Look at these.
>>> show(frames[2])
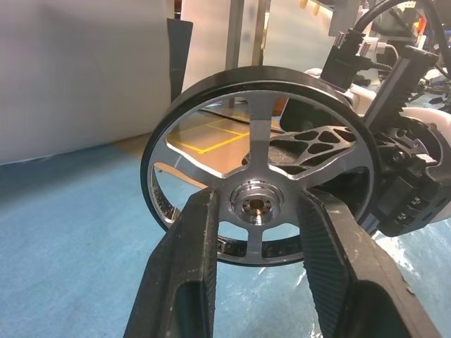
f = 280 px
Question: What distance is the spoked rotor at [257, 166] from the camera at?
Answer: 3.6 inches, roughly.

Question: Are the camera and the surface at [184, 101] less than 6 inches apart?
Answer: Yes

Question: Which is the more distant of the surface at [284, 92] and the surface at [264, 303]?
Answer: The surface at [264, 303] is more distant.

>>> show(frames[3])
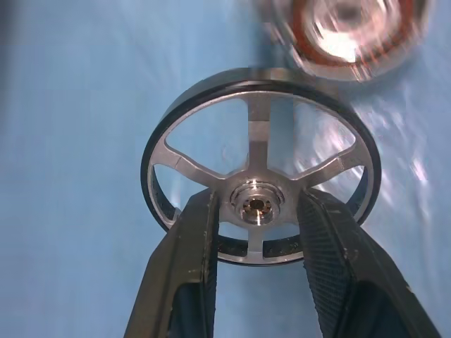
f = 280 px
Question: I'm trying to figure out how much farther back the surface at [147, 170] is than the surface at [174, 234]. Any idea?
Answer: Approximately 1.0 inches.

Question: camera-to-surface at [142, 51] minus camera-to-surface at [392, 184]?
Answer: Roughly 3.5 inches farther from the camera.

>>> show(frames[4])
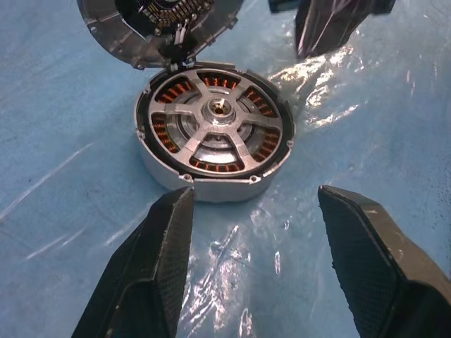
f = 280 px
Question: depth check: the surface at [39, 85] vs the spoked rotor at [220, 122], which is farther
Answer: I'd go with the surface at [39, 85].

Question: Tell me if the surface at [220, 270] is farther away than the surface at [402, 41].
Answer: No

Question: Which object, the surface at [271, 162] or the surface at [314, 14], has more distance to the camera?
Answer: That's the surface at [271, 162].

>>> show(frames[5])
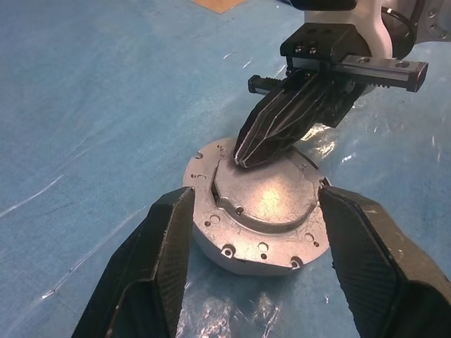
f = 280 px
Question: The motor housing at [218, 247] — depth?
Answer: Depth: 5.3 inches.

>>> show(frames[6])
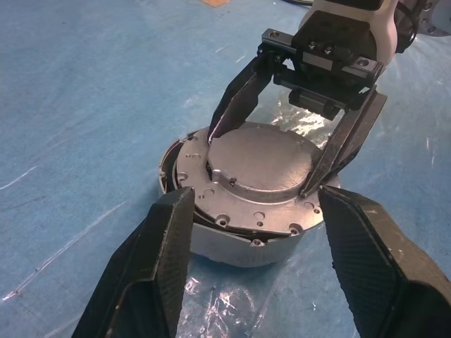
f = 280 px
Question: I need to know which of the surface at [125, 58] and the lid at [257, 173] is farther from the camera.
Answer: I think the surface at [125, 58].

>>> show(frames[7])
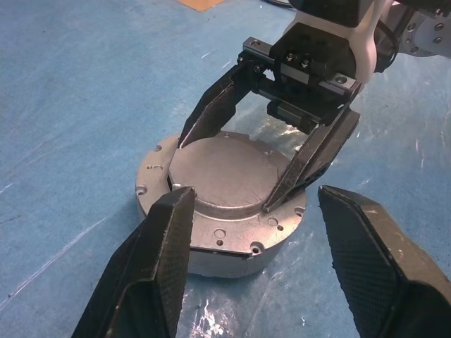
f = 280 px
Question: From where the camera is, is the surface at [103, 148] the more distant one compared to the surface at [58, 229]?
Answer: Yes

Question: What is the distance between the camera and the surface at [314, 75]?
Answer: 5.9 inches from the camera.

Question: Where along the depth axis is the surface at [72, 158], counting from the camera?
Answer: Roughly 7.4 inches.

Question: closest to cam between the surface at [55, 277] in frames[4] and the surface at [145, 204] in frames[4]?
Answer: the surface at [55, 277] in frames[4]

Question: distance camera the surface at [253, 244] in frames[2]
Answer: Maybe 4.2 inches.

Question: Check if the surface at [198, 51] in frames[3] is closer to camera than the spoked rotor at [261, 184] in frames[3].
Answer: No

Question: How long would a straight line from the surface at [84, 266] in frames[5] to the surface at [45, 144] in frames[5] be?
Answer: Close to 4.0 inches.

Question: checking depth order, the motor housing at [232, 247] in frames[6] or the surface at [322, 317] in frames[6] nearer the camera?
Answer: The motor housing at [232, 247] in frames[6], it seems.

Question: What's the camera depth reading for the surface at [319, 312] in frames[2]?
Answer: About 2.8 inches from the camera.

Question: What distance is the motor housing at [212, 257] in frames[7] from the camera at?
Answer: About 5.0 inches from the camera.

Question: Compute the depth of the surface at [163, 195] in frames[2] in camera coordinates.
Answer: 4.3 inches or so.

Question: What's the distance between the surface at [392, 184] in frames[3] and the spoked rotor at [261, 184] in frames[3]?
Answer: Roughly 4.9 inches in a straight line.

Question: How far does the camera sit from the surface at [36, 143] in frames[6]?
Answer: Somewhere near 7.4 inches.

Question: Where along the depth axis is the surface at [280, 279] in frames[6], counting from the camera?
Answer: Somewhere near 6.5 inches.

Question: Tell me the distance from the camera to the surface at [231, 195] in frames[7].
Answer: Approximately 5.4 inches.

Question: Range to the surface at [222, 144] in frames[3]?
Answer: About 8.7 inches.

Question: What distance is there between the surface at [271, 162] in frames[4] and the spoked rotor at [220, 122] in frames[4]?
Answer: My estimate is 1.5 inches.

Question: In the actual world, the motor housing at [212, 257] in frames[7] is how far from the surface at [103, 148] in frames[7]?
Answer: About 4.8 inches apart.

